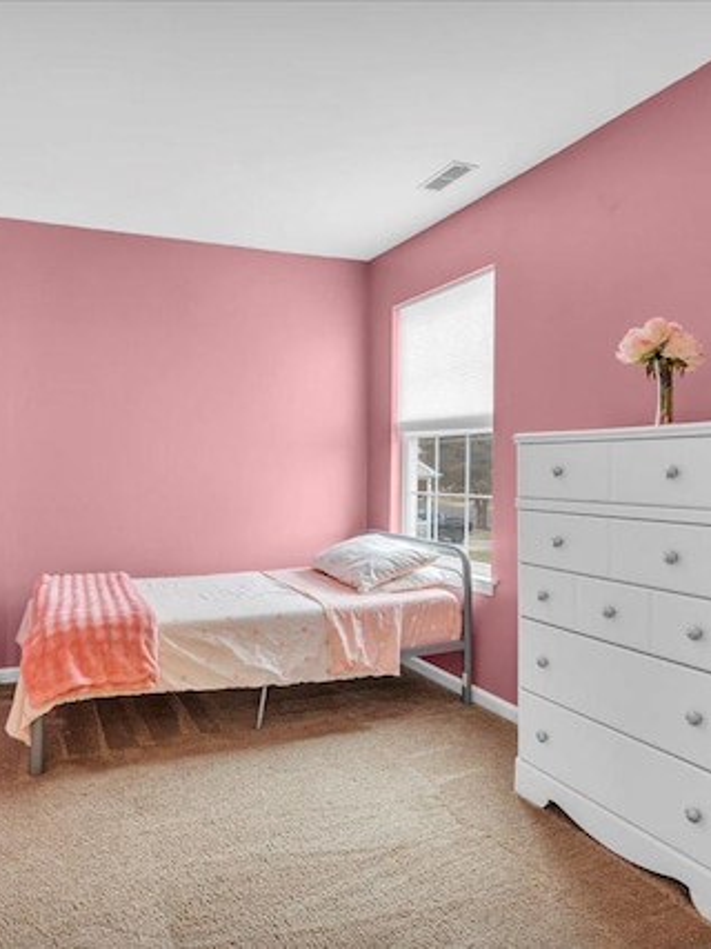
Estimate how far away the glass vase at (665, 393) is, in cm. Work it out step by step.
Edges: (665, 361), (664, 425)
Physical span ≈ 21.8 cm
Span in the image = √((665 - 664)² + (425 - 361)²) = 64 px
Focal length ≈ 660 px
Depth = focal length · physical span / span in the image = 660 · 21.8 / 64 = 224.8 cm
